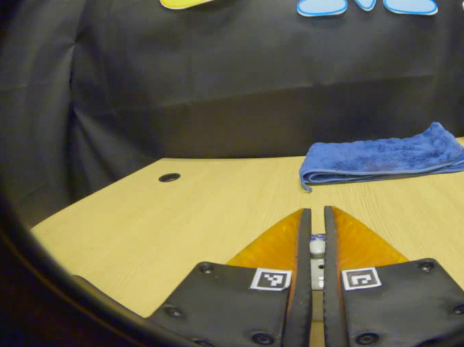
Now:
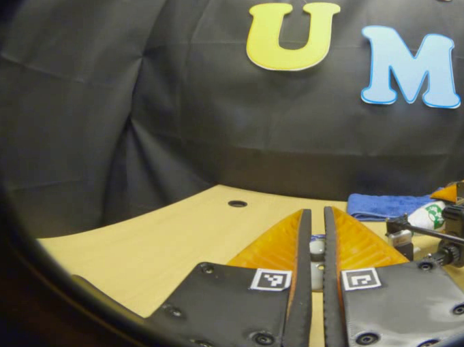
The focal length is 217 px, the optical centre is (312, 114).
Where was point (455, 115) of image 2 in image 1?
[434, 24]
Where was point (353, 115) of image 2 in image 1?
[291, 35]
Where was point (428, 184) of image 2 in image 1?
[416, 118]
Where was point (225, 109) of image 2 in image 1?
[145, 67]
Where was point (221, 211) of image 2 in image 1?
[151, 188]
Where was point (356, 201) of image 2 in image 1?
[316, 152]
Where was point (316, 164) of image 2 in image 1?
[256, 110]
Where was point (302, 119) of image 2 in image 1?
[228, 55]
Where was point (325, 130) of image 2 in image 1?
[257, 63]
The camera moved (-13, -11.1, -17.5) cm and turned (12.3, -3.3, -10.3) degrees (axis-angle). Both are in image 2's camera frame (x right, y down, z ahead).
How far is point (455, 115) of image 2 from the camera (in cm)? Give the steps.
Same point in image 1: (434, 24)
Lens distortion: too large to triangulate
Depth by eye ≈ 68.4 cm
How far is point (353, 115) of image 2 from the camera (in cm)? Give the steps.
Same point in image 1: (291, 35)
Lens distortion: too large to triangulate
Depth by eye ≈ 71.6 cm
